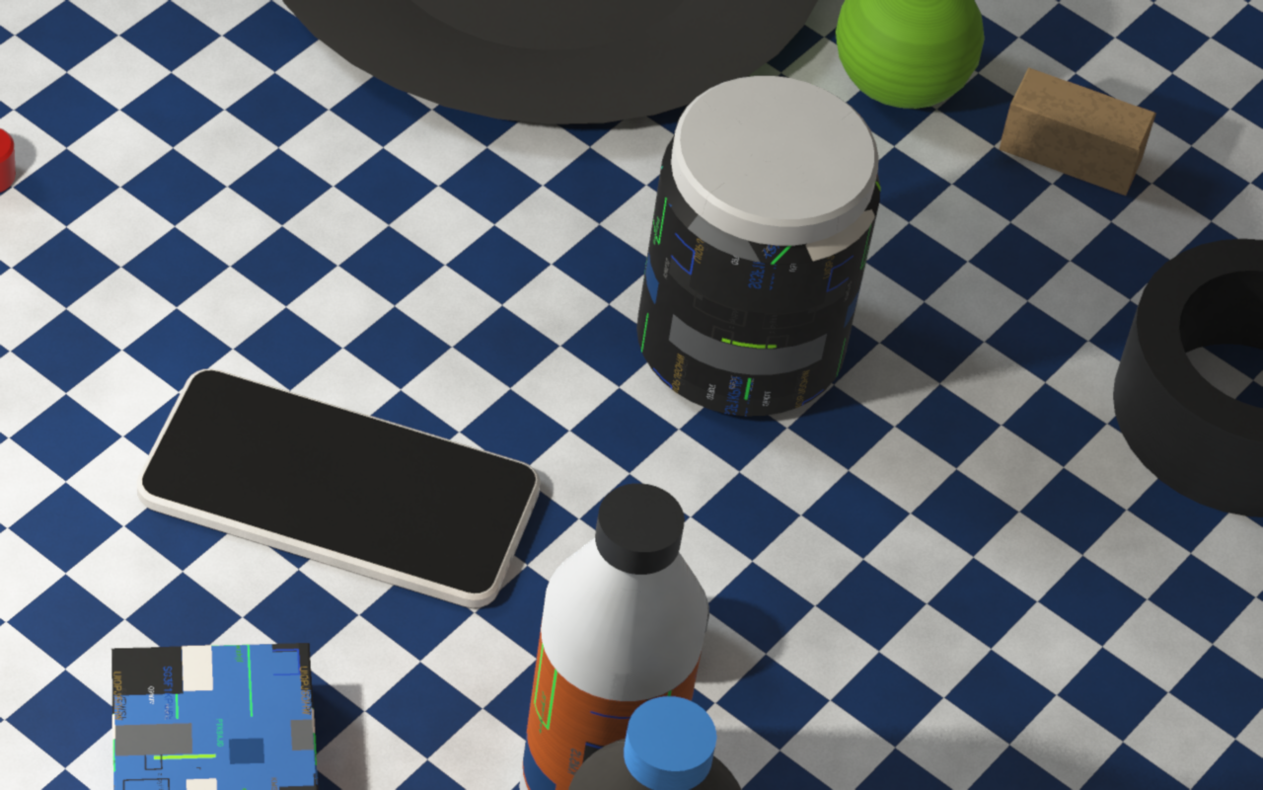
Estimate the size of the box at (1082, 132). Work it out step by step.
Actual span: about 6.2 cm
Endpoints: (1009, 106), (1143, 155)
Span in pixels = sqrt((1143 - 1009)^2 + (155 - 106)^2) = 143 px
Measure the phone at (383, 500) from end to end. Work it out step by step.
Actual span: about 15.2 cm
Endpoints: (161, 431), (518, 542)
Span in pixels = sqrt((518 - 161)^2 + (542 - 431)^2) = 374 px
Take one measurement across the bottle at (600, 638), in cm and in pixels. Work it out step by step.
Actual span: about 5.7 cm
Endpoints: (541, 630), (700, 652)
Span in pixels = sqrt((700 - 541)^2 + (652 - 630)^2) = 161 px
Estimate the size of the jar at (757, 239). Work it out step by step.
Actual span: about 14.1 cm
Endpoints: (719, 410), (793, 79)
Span in pixels = sqrt((793 - 719)^2 + (410 - 79)^2) = 339 px
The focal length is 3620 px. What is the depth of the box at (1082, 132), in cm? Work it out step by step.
Depth = focal length * actual span / span in pixels = 3620 * 6.2 / 143 = 157.0 cm
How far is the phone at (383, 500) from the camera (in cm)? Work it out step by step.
Depth = focal length * actual span / span in pixels = 3620 * 15.2 / 374 = 147.1 cm
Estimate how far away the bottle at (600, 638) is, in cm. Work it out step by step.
Depth = focal length * actual span / span in pixels = 3620 * 5.7 / 161 = 128.2 cm
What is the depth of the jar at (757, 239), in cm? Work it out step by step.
Depth = focal length * actual span / span in pixels = 3620 * 14.1 / 339 = 150.6 cm
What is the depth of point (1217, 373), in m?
1.54
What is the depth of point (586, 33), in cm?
163.1
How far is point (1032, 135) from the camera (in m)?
1.60
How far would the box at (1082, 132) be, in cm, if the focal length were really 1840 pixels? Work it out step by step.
Depth = focal length * actual span / span in pixels = 1840 * 6.2 / 143 = 79.8 cm
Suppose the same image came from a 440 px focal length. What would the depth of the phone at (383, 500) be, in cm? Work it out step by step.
Depth = focal length * actual span / span in pixels = 440 * 15.2 / 374 = 17.9 cm
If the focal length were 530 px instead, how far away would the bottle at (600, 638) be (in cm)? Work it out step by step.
Depth = focal length * actual span / span in pixels = 530 * 5.7 / 161 = 18.8 cm
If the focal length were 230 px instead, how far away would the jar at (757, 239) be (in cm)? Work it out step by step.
Depth = focal length * actual span / span in pixels = 230 * 14.1 / 339 = 9.6 cm
